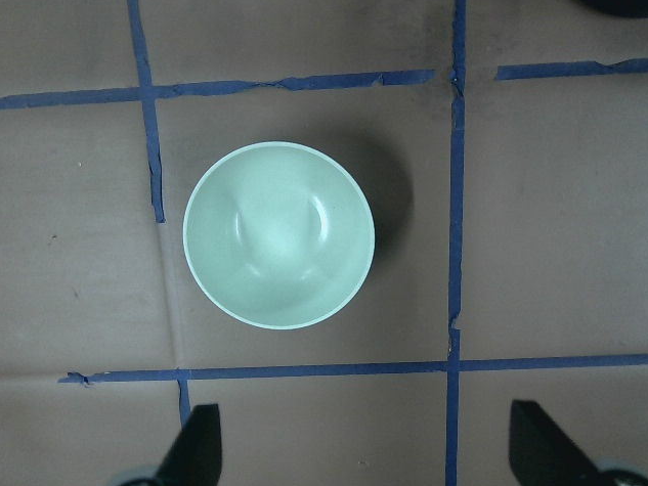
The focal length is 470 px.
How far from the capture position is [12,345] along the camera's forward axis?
1.378ft

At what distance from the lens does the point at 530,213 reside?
0.372 m

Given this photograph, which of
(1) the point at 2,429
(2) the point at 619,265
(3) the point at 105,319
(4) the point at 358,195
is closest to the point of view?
(4) the point at 358,195

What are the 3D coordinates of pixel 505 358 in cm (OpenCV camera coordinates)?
(15.5, 9.9, 40.2)

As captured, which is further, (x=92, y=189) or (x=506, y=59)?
(x=92, y=189)

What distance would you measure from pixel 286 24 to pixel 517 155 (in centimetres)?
20.0

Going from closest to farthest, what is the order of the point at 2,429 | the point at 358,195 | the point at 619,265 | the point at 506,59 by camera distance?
the point at 358,195
the point at 506,59
the point at 619,265
the point at 2,429

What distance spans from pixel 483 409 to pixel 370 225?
212 mm

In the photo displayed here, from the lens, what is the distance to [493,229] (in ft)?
1.235

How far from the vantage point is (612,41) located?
0.339 metres

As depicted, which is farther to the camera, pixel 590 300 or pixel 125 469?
pixel 125 469

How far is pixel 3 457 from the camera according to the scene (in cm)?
44.9

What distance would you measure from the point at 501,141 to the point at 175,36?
0.846ft

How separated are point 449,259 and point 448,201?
1.89 inches

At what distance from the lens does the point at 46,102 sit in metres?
0.368

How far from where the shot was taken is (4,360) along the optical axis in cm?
42.4

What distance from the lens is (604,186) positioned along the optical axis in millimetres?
364

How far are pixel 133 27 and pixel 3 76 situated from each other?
110mm

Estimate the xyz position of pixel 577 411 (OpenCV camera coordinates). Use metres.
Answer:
(0.223, 0.148, 0.412)

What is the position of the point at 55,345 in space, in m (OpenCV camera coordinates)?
(-0.235, 0.090, 0.418)

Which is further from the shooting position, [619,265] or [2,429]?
[2,429]

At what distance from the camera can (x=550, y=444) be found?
0.391 ft

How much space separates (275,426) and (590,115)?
14.40 inches
